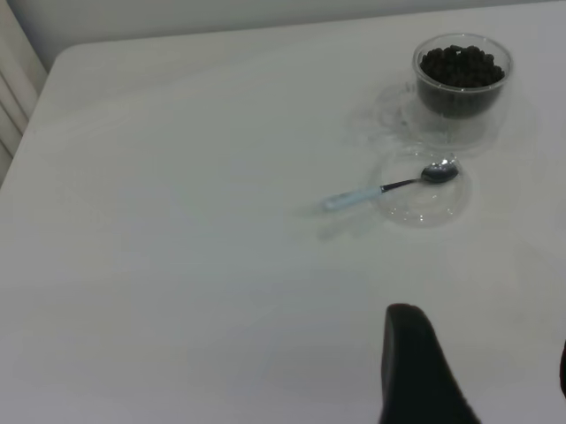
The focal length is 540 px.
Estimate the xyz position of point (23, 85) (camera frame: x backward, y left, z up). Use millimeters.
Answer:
(-618, 300, 151)

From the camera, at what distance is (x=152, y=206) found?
506mm

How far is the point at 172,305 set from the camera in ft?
1.436

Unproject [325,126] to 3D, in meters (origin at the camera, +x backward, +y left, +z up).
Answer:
(-0.556, -0.037, 0.094)

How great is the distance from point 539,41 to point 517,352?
1.275ft

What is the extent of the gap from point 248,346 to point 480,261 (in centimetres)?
19.8

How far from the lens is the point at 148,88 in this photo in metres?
0.616

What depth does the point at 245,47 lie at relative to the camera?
65.2 centimetres

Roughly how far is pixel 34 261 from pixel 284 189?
22.9 centimetres

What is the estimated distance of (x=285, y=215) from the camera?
48.7 centimetres

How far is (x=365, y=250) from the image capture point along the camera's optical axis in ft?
1.498

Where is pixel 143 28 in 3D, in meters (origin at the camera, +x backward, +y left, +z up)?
(-0.678, 0.180, 0.236)

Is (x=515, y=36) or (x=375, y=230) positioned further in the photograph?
(x=515, y=36)

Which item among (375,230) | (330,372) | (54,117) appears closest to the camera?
(330,372)

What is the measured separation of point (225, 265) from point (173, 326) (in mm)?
66

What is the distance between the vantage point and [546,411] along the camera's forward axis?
36.5 centimetres

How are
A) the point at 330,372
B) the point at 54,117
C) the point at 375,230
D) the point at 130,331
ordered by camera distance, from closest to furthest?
1. the point at 330,372
2. the point at 130,331
3. the point at 375,230
4. the point at 54,117

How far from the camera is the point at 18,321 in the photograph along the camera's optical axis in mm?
440

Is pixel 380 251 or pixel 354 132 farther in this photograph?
pixel 354 132

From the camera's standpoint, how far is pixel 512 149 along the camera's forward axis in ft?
1.692

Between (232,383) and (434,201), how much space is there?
0.773 ft

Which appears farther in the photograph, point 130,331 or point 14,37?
point 14,37

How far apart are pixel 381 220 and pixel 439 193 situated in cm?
6.1
